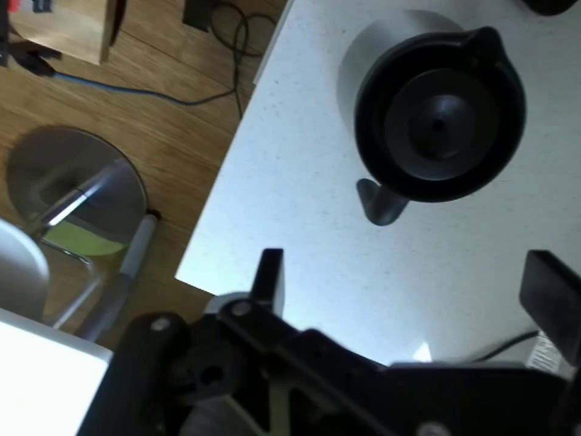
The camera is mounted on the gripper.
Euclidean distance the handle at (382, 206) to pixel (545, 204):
289 mm
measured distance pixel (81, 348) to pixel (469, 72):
722 mm
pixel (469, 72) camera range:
317 mm
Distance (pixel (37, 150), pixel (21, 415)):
1038 mm
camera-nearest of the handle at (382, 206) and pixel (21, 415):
the handle at (382, 206)
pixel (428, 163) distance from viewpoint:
346 mm
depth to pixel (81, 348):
757 mm
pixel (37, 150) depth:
1587 mm
